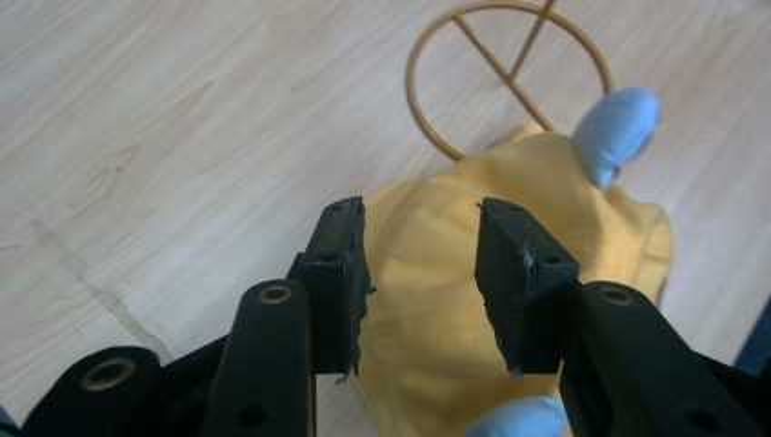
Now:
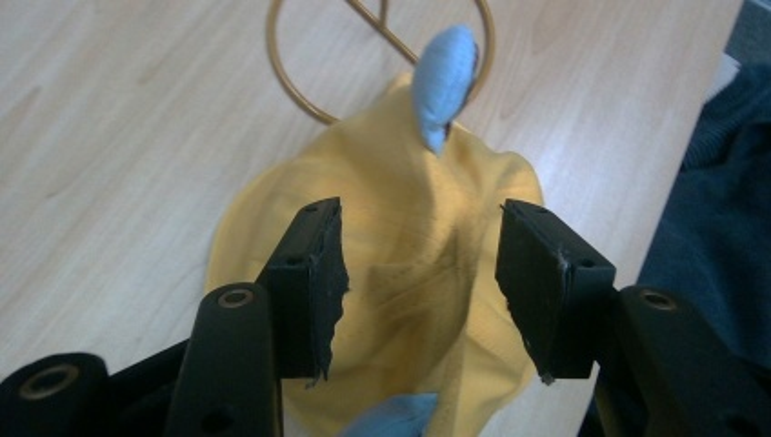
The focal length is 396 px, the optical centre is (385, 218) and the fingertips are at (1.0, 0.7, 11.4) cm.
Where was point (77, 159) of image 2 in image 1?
[229, 145]
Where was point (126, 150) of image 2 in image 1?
[270, 145]
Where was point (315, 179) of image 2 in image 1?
[456, 197]
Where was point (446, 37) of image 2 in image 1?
[633, 94]
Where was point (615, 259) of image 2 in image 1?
[711, 337]
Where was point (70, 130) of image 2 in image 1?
[228, 120]
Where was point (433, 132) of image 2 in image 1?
[606, 170]
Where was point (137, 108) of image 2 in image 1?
[286, 111]
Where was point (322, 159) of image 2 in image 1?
[462, 181]
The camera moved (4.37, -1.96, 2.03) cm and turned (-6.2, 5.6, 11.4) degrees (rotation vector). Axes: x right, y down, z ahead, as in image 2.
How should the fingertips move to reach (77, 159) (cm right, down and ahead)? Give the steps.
Same point in image 1: (229, 145)
Lens distortion: small
Without the rotation = (229, 145) rotated by (6.2, -5.6, -11.4) degrees = (162, 134)
Disparity in x = 162 - 77 = 85 px
Pixels from centre = 162 - 385 = -223 px
Depth = (focal length * move right - pixels from centre * move ahead) / disparity = (396 * 4.37 - (-223) * 2.03) / 85 = (1730.52 - (-452.69)) / 85 = 2183.21 / 85 = 25.7 cm
Right of the camera: about -20.3 cm
Down from the camera: about -3.9 cm
From the fingertips = (right, down, depth) - fingertips = (-20.3, -3.9, 25.7) - (1.0, 0.7, 11.4) = (-21.3, -4.6, 14.3) cm
Is that point where the fingertips would close? no
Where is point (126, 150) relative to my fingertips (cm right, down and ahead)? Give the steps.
Same point in image 1: (270, 145)
Lens distortion: small
Without the rotation = (270, 145) rotated by (6.2, -5.6, -11.4) degrees = (206, 126)
Disparity in x = 206 - 126 = 80 px
Pixels from centre = 206 - 385 = -179 px
Depth = (focal length * move right - pixels from centre * move ahead) / disparity = (396 * 4.37 - (-179) * 2.03) / 80 = (1730.52 - (-363.37)) / 80 = 2093.89 / 80 = 26.2 cm
Right of the camera: about -17.4 cm
Down from the camera: about -4.6 cm
From the fingertips = (right, down, depth) - fingertips = (-17.4, -4.6, 26.2) - (1.0, 0.7, 11.4) = (-18.4, -5.3, 14.8) cm
Is that point where the fingertips would close? no
